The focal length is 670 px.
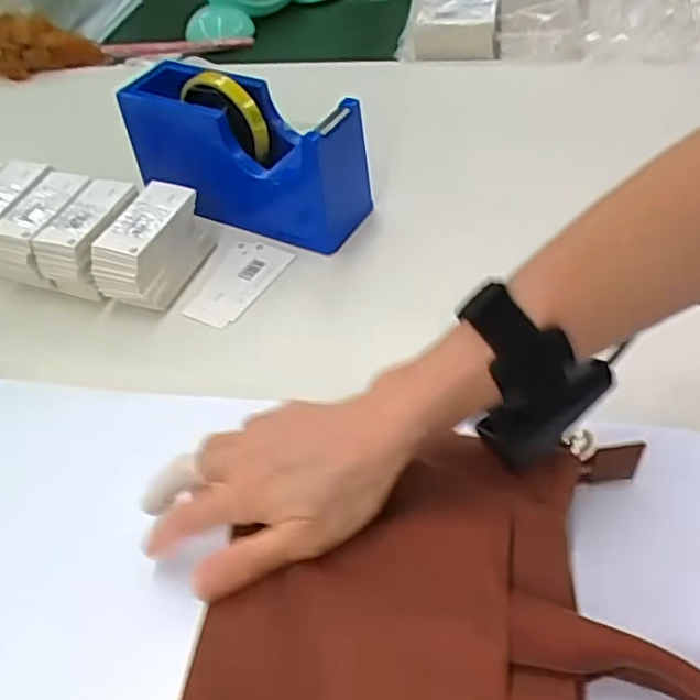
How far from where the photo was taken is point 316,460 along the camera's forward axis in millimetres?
311

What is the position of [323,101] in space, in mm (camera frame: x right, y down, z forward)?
(-32, -294, 798)

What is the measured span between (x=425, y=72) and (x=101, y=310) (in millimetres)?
455

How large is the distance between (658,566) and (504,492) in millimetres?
100

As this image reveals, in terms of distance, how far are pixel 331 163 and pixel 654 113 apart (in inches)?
17.81

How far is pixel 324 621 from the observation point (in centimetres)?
28.9

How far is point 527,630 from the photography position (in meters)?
0.291

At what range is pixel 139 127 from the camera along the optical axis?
0.572 meters

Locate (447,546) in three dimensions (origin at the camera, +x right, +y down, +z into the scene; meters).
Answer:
(0.045, 0.092, 0.314)

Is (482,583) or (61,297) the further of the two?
(61,297)

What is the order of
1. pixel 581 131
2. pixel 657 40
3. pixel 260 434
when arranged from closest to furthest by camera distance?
1. pixel 260 434
2. pixel 657 40
3. pixel 581 131

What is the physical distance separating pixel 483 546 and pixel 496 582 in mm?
18

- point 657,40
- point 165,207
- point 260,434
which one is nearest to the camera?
point 260,434

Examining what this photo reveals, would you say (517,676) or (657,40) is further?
(657,40)

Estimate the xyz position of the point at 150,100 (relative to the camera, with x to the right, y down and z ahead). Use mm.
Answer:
(-160, -199, 538)

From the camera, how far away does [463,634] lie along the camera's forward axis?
0.949 ft

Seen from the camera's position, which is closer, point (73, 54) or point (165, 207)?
point (165, 207)

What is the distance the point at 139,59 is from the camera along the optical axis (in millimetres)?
812

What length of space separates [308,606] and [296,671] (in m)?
0.026

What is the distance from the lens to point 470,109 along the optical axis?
79.8 cm

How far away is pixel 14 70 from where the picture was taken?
79.2cm

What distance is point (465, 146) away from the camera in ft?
2.813

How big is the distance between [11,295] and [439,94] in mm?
512
